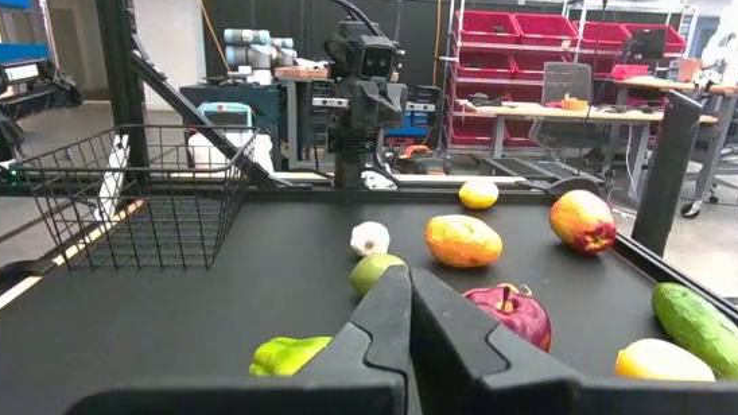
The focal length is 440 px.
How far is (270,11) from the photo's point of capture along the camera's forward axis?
4.320 metres

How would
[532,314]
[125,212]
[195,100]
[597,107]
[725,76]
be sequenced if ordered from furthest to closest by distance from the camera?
[597,107] > [725,76] > [195,100] > [125,212] > [532,314]

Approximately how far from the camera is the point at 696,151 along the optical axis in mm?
3295

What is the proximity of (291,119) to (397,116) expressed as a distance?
7.929 ft

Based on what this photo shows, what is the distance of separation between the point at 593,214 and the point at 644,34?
4.490 meters

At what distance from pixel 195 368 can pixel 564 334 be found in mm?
330

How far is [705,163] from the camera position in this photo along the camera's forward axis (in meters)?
3.251

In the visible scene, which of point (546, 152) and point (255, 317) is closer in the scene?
point (255, 317)

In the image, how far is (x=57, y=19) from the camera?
4316 millimetres

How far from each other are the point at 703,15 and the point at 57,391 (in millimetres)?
5786

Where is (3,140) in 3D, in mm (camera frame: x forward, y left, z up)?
(712, 603, 110)

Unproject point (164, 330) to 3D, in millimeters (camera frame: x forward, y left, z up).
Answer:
(392, 185, -112)

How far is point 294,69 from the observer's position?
276.9 centimetres

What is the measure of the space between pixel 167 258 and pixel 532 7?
15.660 feet

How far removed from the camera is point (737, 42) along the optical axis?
2.940 meters

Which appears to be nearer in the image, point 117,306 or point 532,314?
point 532,314

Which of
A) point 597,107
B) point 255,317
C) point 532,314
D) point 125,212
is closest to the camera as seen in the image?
point 532,314

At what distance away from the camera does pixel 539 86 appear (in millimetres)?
4152

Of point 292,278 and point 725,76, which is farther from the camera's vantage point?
point 725,76

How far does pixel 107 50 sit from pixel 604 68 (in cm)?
457.1

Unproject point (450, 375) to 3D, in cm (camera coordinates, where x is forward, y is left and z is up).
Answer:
(6.9, -1.3, -2.7)

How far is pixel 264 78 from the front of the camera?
275.2cm

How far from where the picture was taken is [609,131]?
11.841 feet
